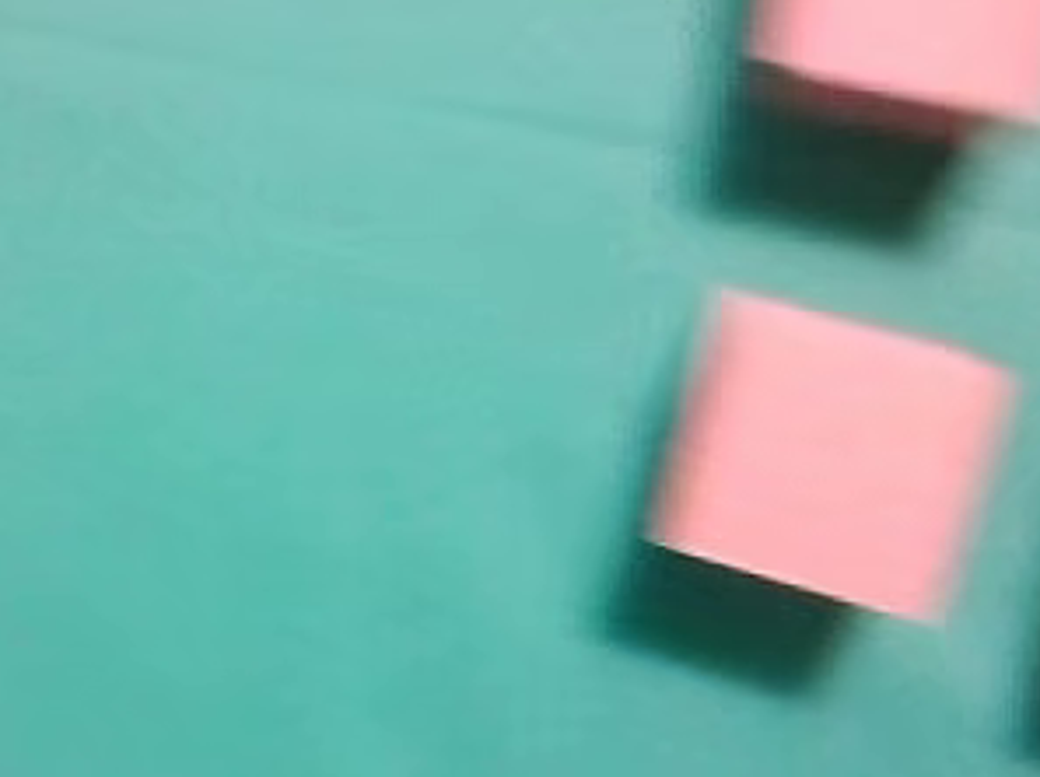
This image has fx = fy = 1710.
- How far into the scene is the pink cube at column 838, row 439, counting from the camera? Answer in a sentence.
- Its depth is about 20.0 cm.
- Ignore everything else; how wide is the pink cube at column 838, row 439? Answer in a sentence.
- I'd put it at 3.4 cm.
